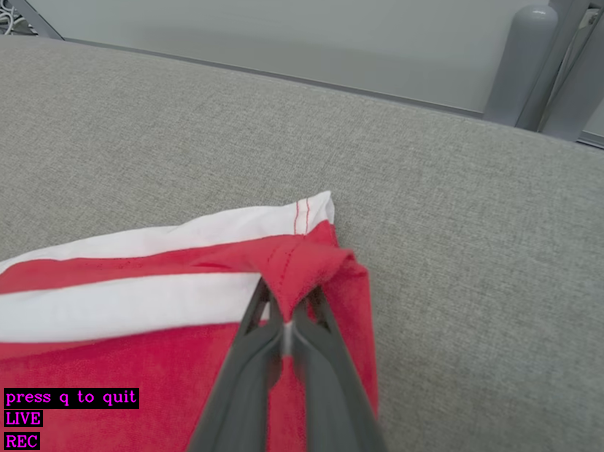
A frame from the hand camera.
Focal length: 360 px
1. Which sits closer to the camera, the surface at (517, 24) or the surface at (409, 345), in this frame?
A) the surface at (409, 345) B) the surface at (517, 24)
A) the surface at (409, 345)
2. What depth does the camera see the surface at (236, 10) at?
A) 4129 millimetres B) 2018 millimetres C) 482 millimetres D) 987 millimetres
C) 482 millimetres
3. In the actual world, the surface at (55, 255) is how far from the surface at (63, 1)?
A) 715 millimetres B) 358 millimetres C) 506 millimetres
A) 715 millimetres
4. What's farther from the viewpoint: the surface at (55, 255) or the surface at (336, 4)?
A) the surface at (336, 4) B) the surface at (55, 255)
A) the surface at (336, 4)
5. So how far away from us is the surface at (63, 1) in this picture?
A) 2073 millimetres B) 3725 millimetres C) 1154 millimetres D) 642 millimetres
D) 642 millimetres
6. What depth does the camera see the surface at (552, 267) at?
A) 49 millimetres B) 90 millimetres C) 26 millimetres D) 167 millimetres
D) 167 millimetres
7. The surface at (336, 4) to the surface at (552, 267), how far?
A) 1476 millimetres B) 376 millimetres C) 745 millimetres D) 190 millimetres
B) 376 millimetres
